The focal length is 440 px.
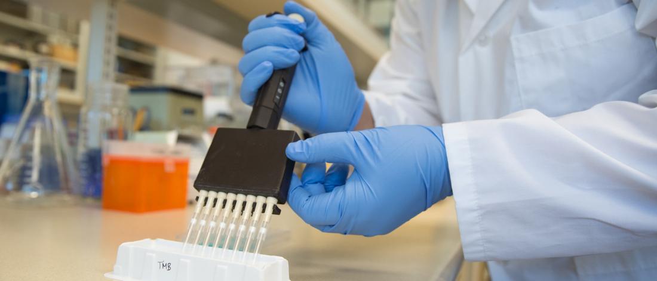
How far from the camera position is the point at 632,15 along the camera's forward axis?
68 centimetres

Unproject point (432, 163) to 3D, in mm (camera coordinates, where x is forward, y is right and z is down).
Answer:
(565, 133, 30)

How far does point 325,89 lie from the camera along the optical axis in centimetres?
79

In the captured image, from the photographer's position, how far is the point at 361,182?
0.55 metres

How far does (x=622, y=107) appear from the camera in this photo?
56 centimetres

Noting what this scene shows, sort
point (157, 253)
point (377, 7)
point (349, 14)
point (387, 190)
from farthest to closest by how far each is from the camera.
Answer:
point (377, 7)
point (349, 14)
point (387, 190)
point (157, 253)

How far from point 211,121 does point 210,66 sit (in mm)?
489

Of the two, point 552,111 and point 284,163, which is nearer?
point 284,163

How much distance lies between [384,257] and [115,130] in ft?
2.52

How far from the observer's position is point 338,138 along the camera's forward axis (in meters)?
0.56

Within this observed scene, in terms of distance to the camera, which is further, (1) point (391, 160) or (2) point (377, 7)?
(2) point (377, 7)

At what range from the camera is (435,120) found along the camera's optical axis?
1.13m

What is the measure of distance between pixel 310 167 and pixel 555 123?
31cm

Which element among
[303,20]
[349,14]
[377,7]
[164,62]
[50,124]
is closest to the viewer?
[303,20]

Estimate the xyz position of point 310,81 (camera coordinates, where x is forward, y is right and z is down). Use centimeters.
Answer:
(78, -3, -10)

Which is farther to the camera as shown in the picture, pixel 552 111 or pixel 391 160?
pixel 552 111

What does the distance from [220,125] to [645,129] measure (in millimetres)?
1310

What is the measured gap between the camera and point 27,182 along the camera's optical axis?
104 centimetres

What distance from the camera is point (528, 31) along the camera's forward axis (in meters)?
0.78

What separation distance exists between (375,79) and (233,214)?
832 mm

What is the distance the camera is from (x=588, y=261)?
63 centimetres

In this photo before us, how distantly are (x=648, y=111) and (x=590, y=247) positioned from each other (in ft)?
0.59

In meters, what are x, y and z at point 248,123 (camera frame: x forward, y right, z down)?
(0.58, -0.11, -0.02)
